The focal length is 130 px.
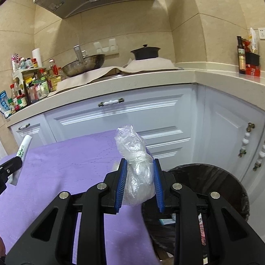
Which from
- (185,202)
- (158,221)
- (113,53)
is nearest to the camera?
(185,202)

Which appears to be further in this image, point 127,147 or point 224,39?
point 224,39

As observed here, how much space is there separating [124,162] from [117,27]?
45.82 inches

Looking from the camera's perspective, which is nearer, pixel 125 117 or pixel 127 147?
pixel 127 147

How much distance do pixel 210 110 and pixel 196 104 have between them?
11.4 centimetres

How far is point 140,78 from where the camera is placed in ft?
1.63

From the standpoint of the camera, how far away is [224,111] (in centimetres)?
37.4

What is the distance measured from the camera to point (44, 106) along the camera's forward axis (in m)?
0.53

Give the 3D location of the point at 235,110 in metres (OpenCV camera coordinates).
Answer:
(0.337, -0.074, 0.306)

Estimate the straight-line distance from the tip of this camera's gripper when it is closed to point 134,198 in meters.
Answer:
0.04

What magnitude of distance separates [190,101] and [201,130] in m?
0.17

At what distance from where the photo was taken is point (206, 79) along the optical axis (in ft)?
1.35

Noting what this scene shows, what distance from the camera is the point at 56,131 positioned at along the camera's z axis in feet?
2.05

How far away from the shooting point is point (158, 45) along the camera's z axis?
0.89m

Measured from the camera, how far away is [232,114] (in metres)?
0.32

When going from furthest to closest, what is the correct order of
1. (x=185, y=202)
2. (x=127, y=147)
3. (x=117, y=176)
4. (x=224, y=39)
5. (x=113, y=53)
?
(x=113, y=53)
(x=224, y=39)
(x=127, y=147)
(x=117, y=176)
(x=185, y=202)

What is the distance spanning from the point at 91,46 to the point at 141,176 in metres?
1.09

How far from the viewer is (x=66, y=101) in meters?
0.53

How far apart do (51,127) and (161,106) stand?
611mm

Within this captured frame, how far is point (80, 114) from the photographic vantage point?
588 mm

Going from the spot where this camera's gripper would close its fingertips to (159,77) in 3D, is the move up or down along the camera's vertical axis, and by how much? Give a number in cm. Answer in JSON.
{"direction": "up", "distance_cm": 27.4}

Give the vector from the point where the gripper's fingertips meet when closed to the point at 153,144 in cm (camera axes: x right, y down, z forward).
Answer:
(10.9, 3.5, 56.5)

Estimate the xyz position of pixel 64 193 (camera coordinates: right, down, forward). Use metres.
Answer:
(-0.044, 0.039, 0.066)

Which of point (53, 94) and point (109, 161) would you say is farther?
point (53, 94)

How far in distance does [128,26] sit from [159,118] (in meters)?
0.89

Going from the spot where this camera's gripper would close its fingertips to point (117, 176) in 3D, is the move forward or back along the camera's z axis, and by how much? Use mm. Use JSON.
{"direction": "back", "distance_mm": 40}

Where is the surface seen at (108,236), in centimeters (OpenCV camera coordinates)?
(-4.1, 16.4, 14.5)
